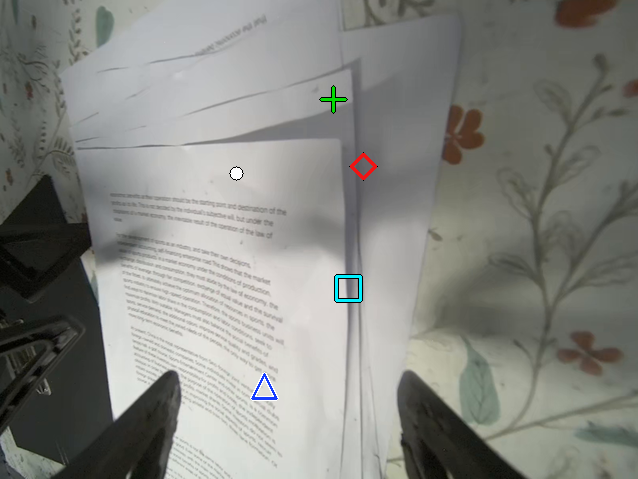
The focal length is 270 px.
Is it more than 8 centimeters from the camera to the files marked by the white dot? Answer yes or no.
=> Yes
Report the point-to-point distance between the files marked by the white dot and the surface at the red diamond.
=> 6.5 centimeters
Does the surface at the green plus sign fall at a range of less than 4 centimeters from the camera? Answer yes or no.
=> No
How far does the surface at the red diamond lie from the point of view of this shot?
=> 11.1 centimeters
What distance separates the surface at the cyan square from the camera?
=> 12.5 centimeters
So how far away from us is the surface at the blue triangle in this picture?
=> 15.8 centimeters
